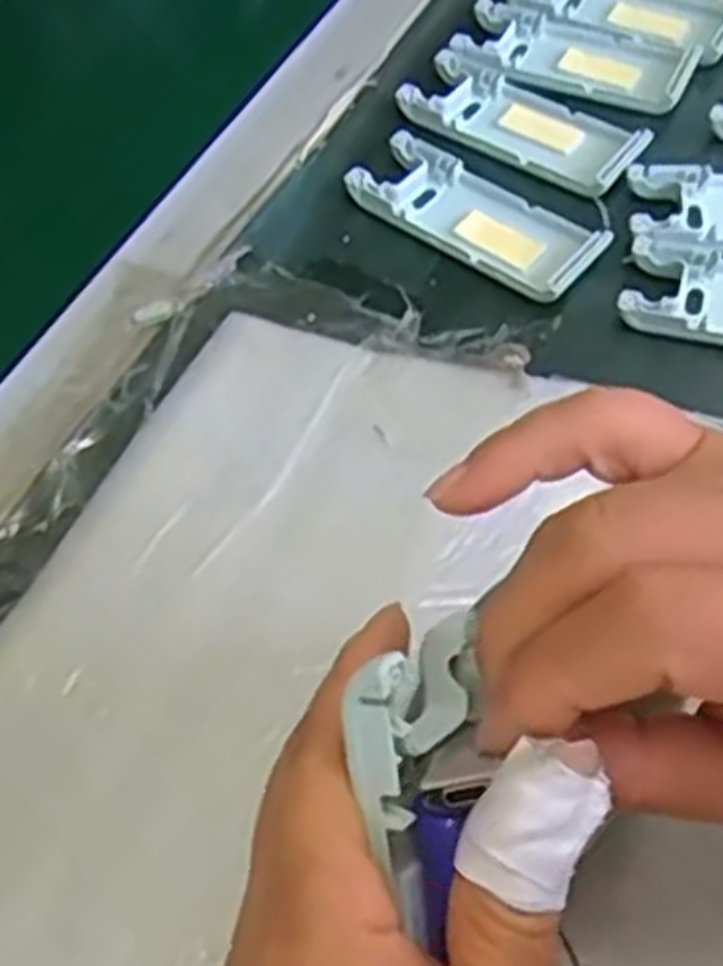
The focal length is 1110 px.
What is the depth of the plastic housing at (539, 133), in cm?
47.2
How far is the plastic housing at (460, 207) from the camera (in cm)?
44.2
